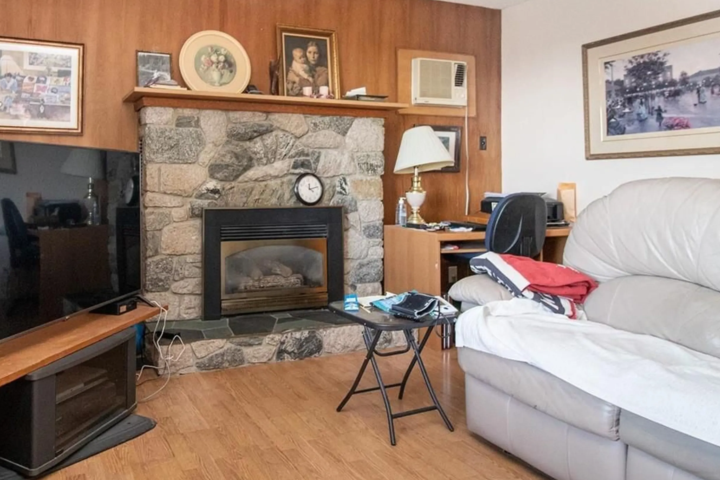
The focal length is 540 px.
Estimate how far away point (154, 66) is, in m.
3.621
